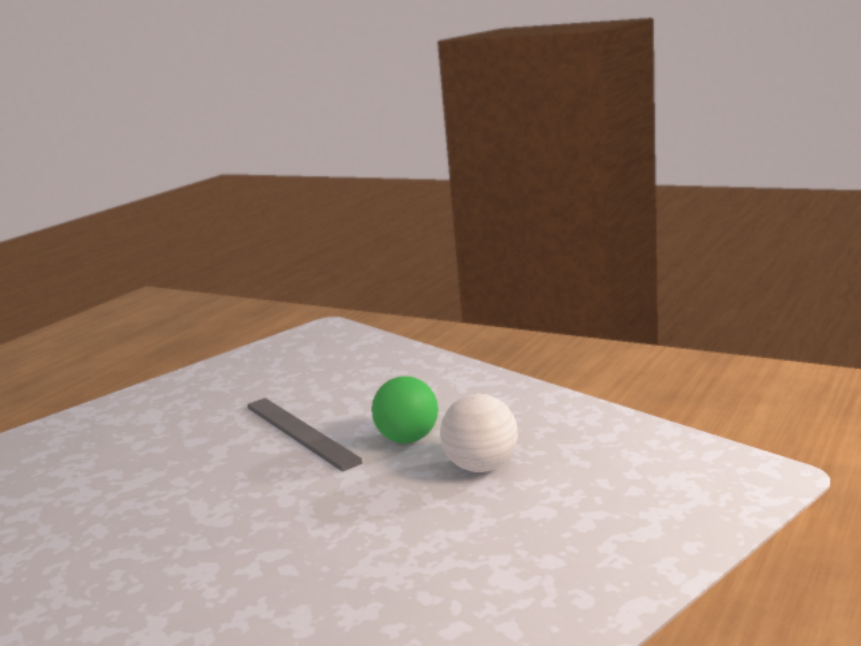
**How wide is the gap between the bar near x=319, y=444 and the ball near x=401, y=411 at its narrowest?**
2.0 cm

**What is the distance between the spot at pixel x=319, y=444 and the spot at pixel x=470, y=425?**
11.0 cm

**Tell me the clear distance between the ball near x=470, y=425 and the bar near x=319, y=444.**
5.1 cm

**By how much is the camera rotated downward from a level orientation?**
20 degrees

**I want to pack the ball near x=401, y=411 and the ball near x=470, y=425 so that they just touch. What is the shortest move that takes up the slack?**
1.8 cm

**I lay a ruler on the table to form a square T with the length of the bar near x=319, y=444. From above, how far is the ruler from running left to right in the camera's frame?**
34 degrees

